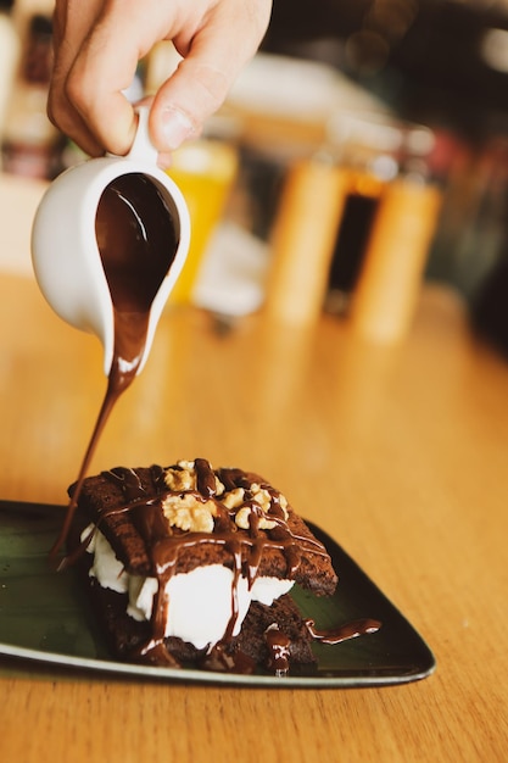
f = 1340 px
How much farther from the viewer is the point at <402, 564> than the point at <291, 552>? 0.102 meters
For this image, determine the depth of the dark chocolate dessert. 0.427 meters
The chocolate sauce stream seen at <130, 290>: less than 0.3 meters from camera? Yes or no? No
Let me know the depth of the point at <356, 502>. 0.606 meters
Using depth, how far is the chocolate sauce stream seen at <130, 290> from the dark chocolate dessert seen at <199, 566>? 0.101 meters
